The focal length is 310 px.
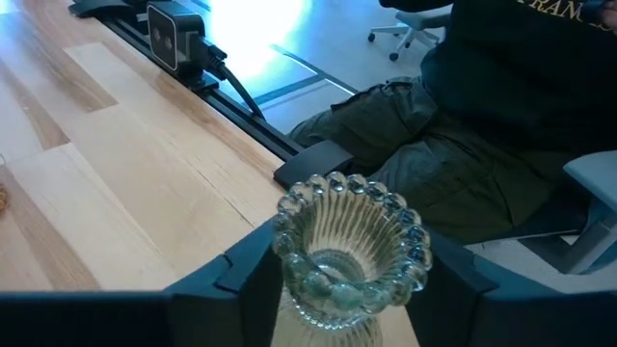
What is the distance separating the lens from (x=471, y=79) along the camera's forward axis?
595mm

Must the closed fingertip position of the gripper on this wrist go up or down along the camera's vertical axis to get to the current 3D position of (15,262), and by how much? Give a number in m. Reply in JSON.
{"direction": "down", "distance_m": 0.024}

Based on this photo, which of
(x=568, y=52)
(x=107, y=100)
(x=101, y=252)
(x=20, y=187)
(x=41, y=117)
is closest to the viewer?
(x=101, y=252)

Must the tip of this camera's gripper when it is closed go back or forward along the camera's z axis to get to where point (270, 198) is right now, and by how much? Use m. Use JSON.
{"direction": "forward", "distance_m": 0.099}

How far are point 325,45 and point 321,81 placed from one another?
55.2 centimetres

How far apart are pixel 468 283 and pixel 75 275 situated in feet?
0.581

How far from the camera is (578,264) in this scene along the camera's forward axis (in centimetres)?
60.4

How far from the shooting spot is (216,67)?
0.265 m

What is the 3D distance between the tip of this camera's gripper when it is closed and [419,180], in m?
0.514

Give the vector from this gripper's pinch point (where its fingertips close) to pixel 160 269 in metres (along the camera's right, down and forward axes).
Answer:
(-0.089, 0.029, 0.053)

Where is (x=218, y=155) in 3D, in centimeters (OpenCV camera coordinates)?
(-6.8, -1.6, 23.1)

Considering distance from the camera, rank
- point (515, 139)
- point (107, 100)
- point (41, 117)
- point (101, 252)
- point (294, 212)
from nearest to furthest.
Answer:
point (294, 212) < point (101, 252) < point (41, 117) < point (107, 100) < point (515, 139)

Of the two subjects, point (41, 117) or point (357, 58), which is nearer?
point (41, 117)

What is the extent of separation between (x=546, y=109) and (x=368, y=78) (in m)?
1.578

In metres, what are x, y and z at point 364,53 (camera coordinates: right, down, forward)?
(0.403, -0.915, 2.309)

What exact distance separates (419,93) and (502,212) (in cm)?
29.9

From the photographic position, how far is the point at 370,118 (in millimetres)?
702

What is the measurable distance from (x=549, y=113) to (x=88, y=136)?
641 millimetres

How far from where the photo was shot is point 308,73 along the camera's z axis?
6.393 feet

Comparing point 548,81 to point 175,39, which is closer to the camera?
point 175,39

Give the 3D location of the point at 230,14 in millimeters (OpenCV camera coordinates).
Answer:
(-639, -1299, 2487)

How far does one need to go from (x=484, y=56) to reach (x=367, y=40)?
2148mm

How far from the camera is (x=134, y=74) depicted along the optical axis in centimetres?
29.5

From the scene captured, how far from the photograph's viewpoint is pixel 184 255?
17.0 cm

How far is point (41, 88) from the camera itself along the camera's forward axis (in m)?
0.260

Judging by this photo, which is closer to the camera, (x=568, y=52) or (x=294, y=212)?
(x=294, y=212)

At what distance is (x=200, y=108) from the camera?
0.271m
